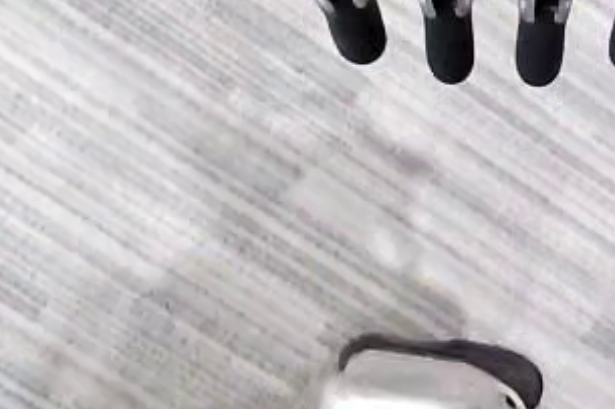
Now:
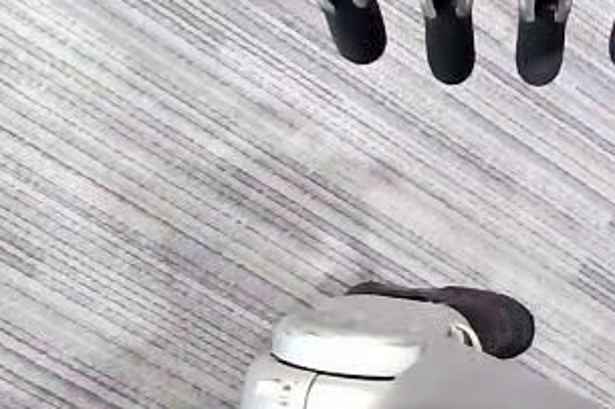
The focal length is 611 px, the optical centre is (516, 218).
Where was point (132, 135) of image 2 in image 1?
[138, 180]
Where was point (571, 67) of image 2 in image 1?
[585, 108]
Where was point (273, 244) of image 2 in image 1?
[274, 292]
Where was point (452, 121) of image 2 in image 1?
[463, 170]
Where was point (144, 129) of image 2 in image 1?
[150, 174]
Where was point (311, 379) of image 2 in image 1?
moved
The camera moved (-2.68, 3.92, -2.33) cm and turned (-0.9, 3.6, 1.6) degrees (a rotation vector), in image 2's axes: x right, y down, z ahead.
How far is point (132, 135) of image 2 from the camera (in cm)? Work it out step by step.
In image 1: (138, 180)
Lens distortion: small
With the camera's turn undone = (138, 180) rotated by (0.9, -3.6, -1.6) degrees = (81, 180)
Shift in x = 81 - 132 = -51 px
Pixels from centre = 81 - 516 = -435 px
Depth = (focal length * move right - pixels from centre * move ahead) / shift = (611 * (-2.68) - (-435) * (-2.33)) / (-51) = (-1637.48 - 1013.55) / (-51) = -2651.03 / (-51) = 52.0 cm
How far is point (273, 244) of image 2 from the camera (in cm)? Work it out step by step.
In image 1: (274, 292)
Lens distortion: small
With the camera's turn undone = (274, 292) rotated by (0.9, -3.6, -1.6) degrees = (231, 292)
Shift in y = 292 - 244 = 48 px
Pixels from centre = 292 - 218 = 74 px
Depth = (focal length * move down - pixels from centre * move ahead) / shift = (611 * 3.92 - 74 * (-2.33)) / 48 = (2395.12 - (-172.42)) / 48 = 2567.54 / 48 = 53.5 cm
